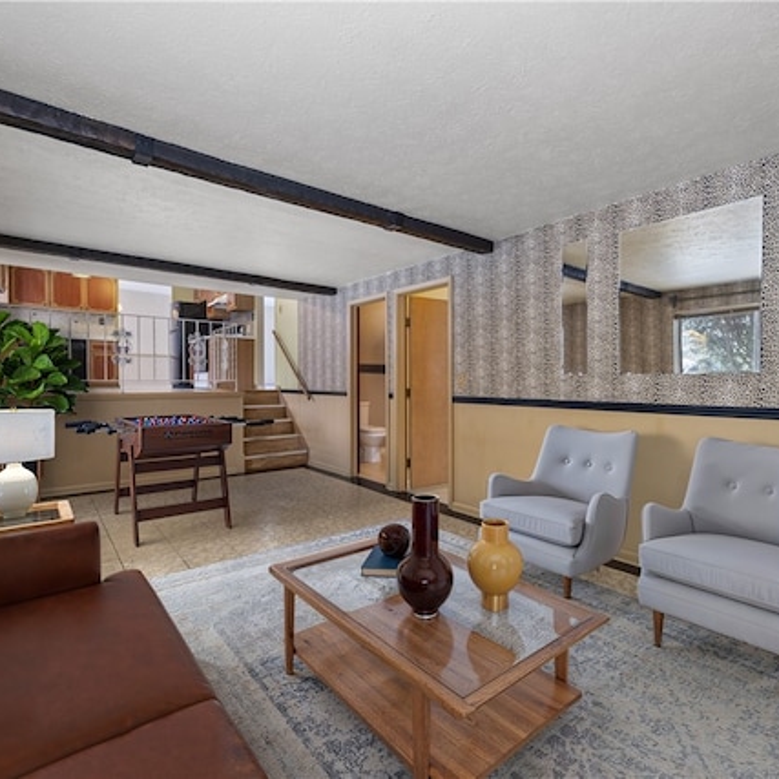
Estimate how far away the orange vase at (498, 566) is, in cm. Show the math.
Opposite edges: (486, 519), (497, 613)
Actual size ≈ 33.2 cm
Apparent size = sqrt((497 - 486)^2 + (613 - 519)^2) = 95 px
Focal length ≈ 480 px
Distance = focal length * actual size / apparent size = 480 * 33.2 / 95 = 167.7 cm
